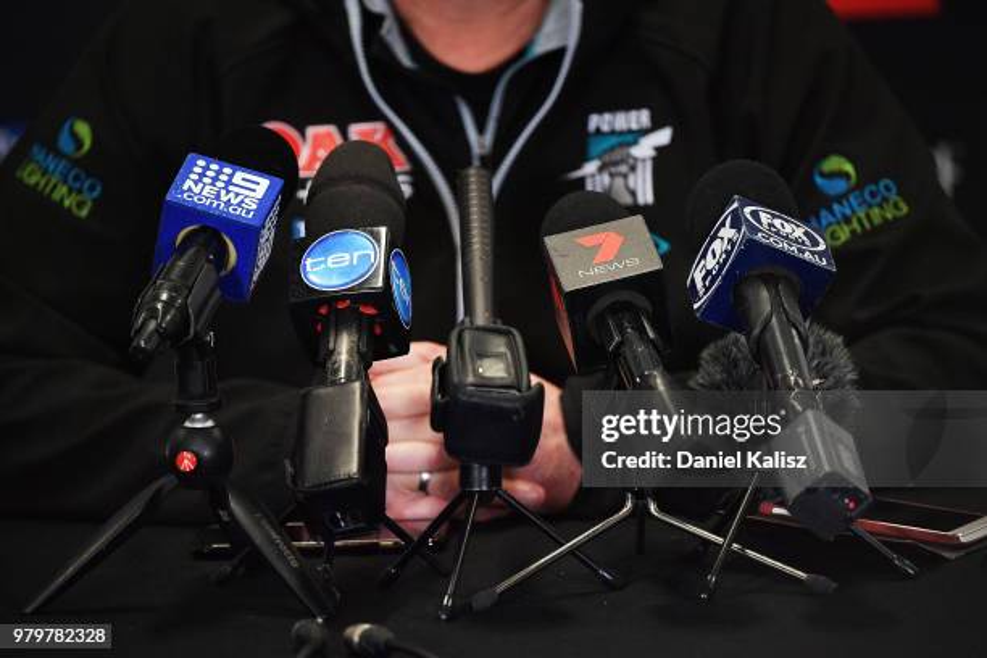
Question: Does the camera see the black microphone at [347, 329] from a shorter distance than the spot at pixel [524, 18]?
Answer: Yep

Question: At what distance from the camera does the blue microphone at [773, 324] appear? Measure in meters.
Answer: 1.09 meters from the camera.

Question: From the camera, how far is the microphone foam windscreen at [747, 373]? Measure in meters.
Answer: I'd estimate 1.31 meters.

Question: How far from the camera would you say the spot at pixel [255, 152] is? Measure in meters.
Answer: 1.24 meters, roughly.

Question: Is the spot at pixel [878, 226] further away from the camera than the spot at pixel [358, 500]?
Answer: Yep

